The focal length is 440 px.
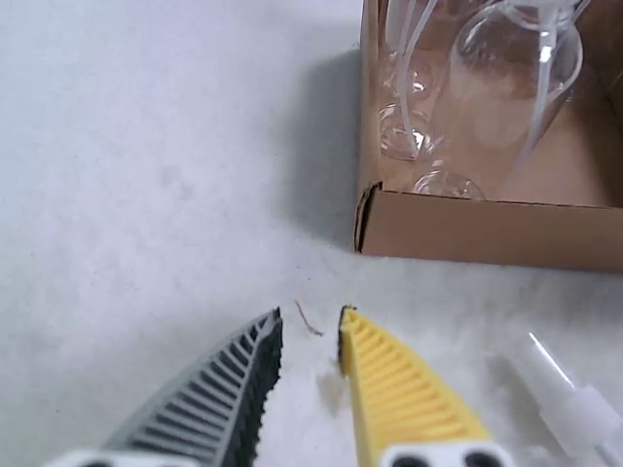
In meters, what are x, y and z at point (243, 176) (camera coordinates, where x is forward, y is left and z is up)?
(0.226, 0.036, 0.030)

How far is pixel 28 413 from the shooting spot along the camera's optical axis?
17.0 centimetres

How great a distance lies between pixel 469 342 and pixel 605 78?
0.199m

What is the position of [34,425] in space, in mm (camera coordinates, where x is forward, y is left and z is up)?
(168, 107, -73)

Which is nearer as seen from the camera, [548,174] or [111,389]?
[111,389]

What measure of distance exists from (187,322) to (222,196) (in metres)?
0.066

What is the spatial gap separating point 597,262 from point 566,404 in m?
0.069

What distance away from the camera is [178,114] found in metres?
0.248

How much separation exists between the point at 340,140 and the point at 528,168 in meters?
0.103

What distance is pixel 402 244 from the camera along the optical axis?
0.200 meters

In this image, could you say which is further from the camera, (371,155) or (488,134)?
(488,134)

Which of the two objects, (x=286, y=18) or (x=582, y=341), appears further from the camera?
(x=286, y=18)

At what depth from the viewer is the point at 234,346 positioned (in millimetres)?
112

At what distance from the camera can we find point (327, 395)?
0.176m

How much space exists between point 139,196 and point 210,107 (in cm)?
6.7

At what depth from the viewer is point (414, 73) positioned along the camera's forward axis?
0.265m

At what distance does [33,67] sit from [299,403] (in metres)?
0.254

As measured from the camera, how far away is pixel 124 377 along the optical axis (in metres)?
0.177

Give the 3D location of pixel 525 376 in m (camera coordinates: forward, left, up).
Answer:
(0.179, -0.086, -0.057)

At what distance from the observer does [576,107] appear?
262 millimetres

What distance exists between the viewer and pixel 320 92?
25.4 centimetres
